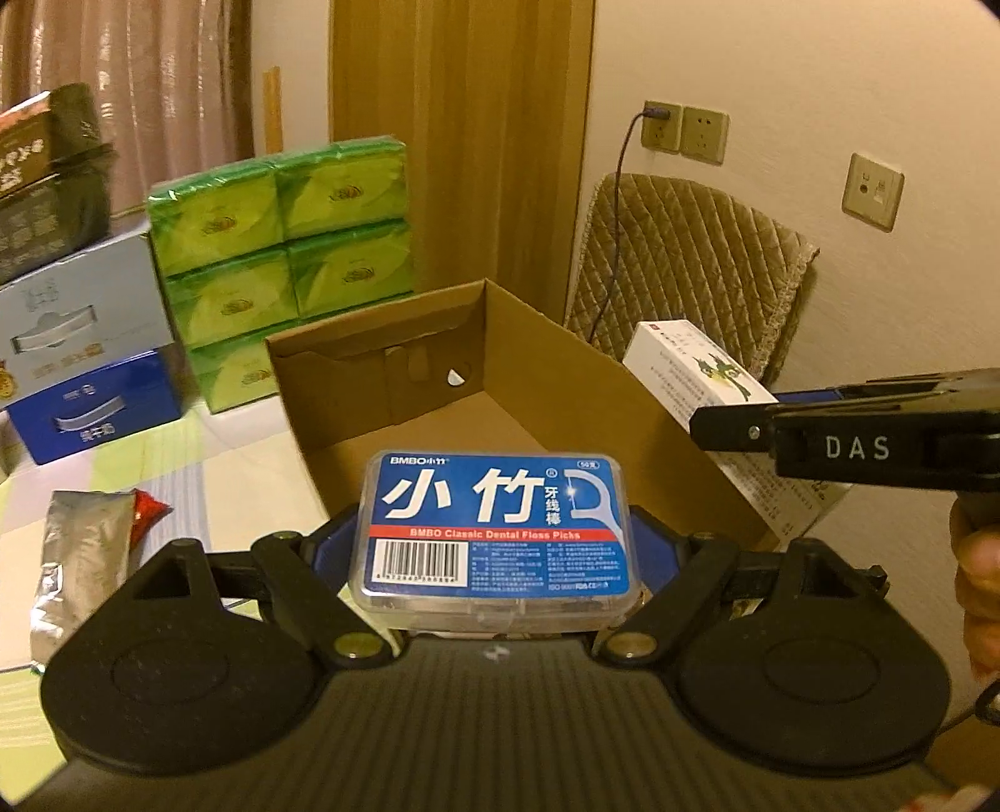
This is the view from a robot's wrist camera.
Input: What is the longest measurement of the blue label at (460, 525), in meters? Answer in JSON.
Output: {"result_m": 0.073}
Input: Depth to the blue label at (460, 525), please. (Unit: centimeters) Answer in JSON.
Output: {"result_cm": 12.8}
